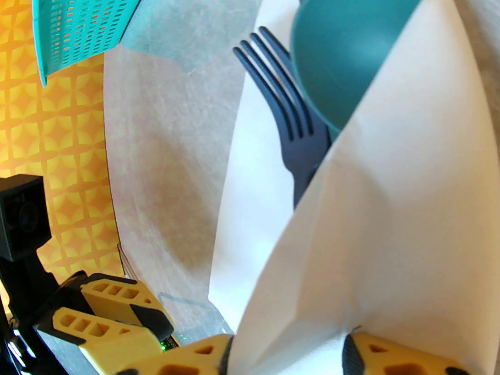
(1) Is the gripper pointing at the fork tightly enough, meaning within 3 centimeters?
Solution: no
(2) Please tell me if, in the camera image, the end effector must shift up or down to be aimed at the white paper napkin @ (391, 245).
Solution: up
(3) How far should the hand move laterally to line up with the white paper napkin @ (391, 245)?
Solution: right: 2.4 centimeters
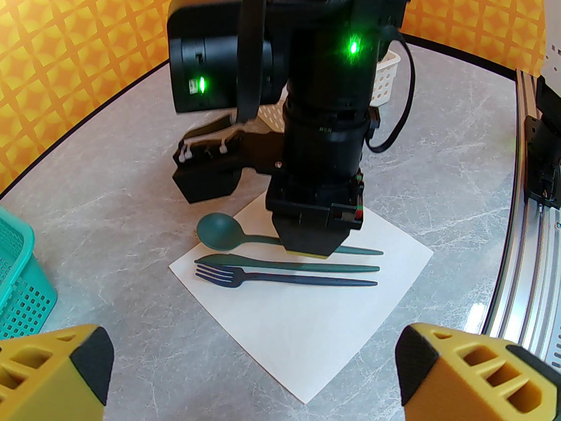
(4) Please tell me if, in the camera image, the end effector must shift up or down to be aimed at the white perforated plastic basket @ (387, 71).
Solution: up
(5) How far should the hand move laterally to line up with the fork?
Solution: left: 0.8 centimeters
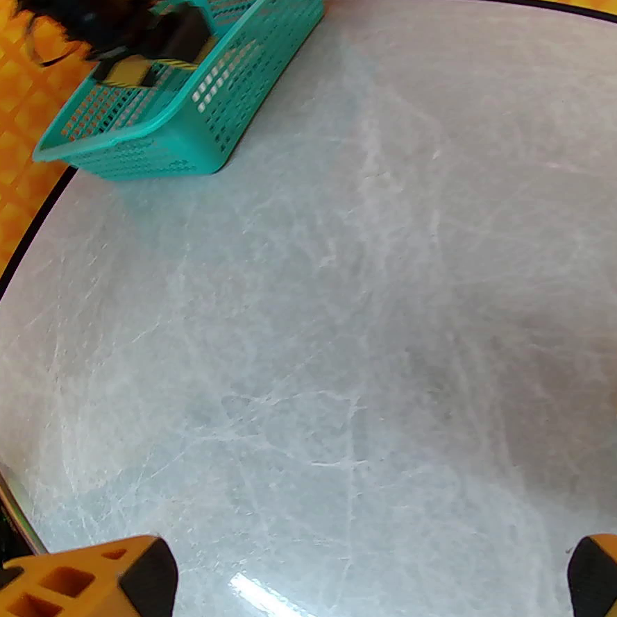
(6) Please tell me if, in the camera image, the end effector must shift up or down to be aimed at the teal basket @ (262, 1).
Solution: up
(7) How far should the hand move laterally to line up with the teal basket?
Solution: left: 9.5 centimeters
